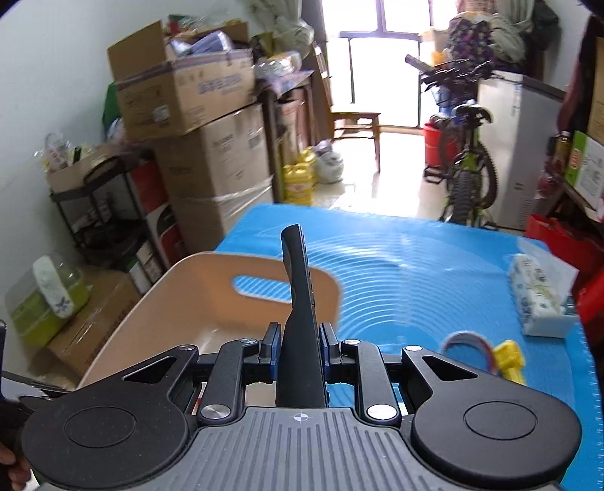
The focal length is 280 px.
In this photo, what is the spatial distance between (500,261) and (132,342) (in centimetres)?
57.0

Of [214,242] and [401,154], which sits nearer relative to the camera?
[214,242]

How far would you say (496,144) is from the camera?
116.3 cm

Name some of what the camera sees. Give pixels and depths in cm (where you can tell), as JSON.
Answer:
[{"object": "tissue pack", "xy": [540, 298], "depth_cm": 28.3}, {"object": "black remote", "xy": [300, 302]}, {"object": "bin", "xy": [211, 302], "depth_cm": 35.2}]

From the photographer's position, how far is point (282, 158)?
143.2 cm

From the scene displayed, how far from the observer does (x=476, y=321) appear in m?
0.34

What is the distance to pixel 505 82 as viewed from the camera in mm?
897

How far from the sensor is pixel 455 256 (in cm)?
44.3

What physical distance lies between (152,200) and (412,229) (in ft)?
2.99

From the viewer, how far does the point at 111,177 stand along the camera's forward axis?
752 mm

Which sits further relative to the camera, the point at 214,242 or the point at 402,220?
the point at 214,242

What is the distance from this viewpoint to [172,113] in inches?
25.48

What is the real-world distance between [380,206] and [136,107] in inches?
50.90

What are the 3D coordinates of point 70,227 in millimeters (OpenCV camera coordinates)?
(-930, -158, 851)

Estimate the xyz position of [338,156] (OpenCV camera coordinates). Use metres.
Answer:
(0.237, -0.687, 1.675)

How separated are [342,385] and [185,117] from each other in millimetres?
761

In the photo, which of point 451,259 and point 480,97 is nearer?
point 451,259

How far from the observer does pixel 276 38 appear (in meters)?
1.30
